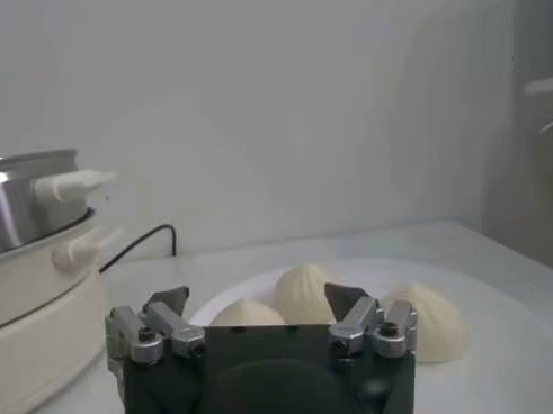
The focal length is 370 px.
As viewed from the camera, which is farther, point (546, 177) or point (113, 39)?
point (546, 177)

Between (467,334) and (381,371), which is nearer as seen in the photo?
(381,371)

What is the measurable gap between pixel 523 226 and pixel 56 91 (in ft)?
2.986

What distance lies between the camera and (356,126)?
26.60 inches

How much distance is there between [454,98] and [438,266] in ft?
1.085

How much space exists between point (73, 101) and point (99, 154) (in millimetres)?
98

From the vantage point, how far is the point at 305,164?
677 millimetres

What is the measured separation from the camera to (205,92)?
629mm

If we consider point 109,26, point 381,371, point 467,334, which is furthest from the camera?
point 109,26

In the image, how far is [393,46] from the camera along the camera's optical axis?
65.6 cm

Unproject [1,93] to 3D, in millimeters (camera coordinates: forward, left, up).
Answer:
(605, 476, 196)

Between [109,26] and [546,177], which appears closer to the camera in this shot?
[109,26]

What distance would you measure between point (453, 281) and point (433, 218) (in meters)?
0.281

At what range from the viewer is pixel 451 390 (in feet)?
0.958

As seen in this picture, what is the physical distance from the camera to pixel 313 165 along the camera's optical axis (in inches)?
26.74

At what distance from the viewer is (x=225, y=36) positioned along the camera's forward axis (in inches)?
24.12

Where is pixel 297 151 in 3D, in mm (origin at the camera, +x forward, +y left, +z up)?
(669, -37, 99)

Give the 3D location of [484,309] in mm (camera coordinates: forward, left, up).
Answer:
(399, -216, -108)

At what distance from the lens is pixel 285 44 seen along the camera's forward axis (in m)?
0.627

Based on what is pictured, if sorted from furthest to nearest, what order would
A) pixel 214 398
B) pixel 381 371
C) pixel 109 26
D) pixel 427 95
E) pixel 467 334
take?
pixel 427 95 > pixel 109 26 > pixel 467 334 > pixel 381 371 > pixel 214 398

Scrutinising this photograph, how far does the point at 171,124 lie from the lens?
25.02 inches

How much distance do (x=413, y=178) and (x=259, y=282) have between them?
388mm

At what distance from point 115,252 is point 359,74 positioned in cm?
54.1
